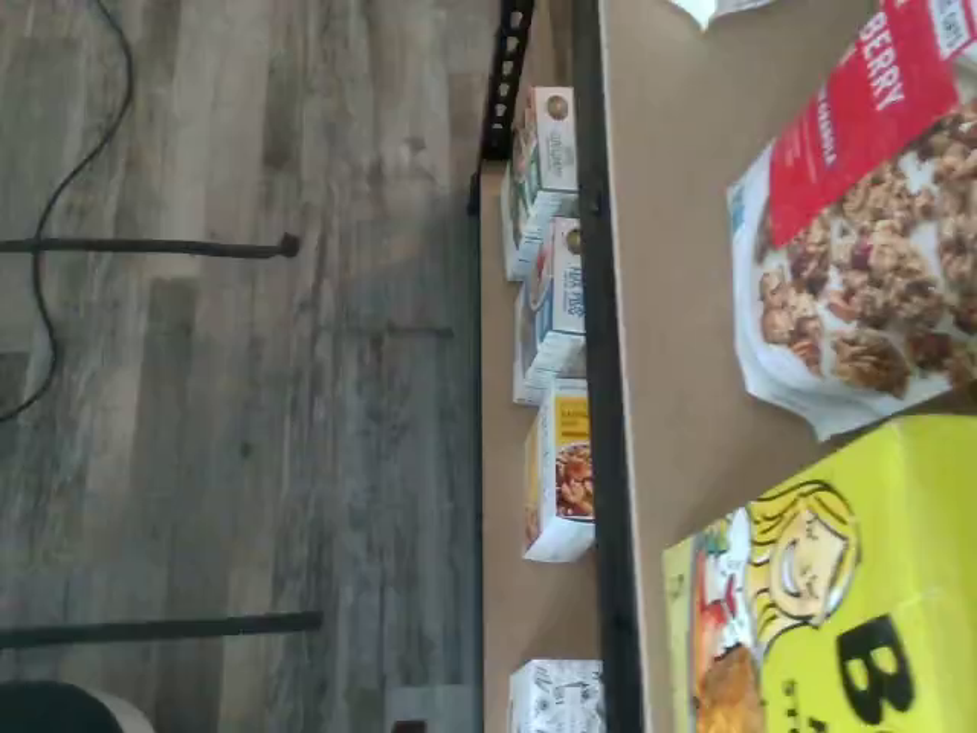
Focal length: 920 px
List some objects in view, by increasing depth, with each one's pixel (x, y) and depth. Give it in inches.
1. yellow food box: [843, 596]; 8.2 in
2. granola bag: [855, 229]; 11.7 in
3. white yellow cereal box: [559, 510]; 31.6 in
4. white green food box: [539, 185]; 36.3 in

